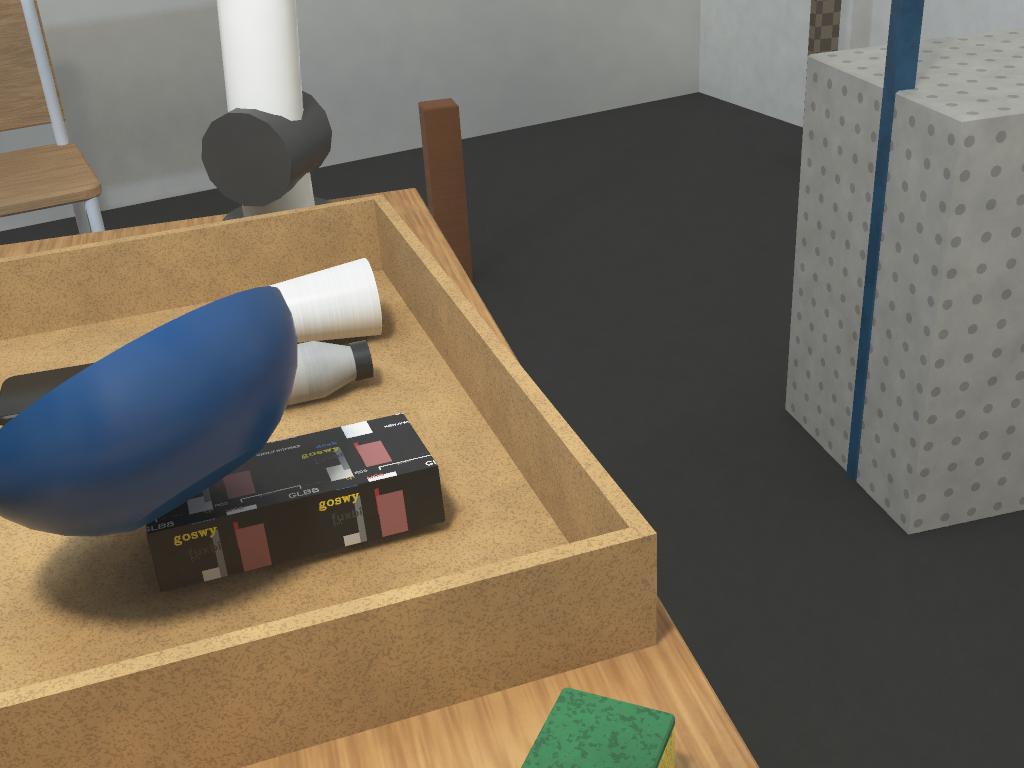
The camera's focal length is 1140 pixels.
Question: Say which is nearer to the lens: the surface at x=579, y=286 or the cup near x=334, y=302.
Answer: cup near x=334, y=302

Question: Assess if the box near x=301, y=502 is at a larger distance from the camera than the bowl near x=152, y=420.
Answer: yes

Question: I'm checking: the surface at x=345, y=213 further than 50cm from the camera?
Answer: yes

Question: Let me know the depth of the surface at x=311, y=346. In centimeters, please. A rough figure will do. Number only.
Answer: 87

Question: Which is nearest the camera out of the surface at x=523, y=429 and the surface at x=37, y=716?
Answer: surface at x=37, y=716

Question: Distance from camera to the surface at x=0, y=163 minus distance to the surface at x=112, y=683: what is it? In centimeters, please. A rough figure will do. Number only.
Answer: 214

Question: Checking: how far is the cup near x=334, y=302 from the bowl near x=152, y=420? In centimeters, please. A rough figure will do. Number only.
Answer: 39

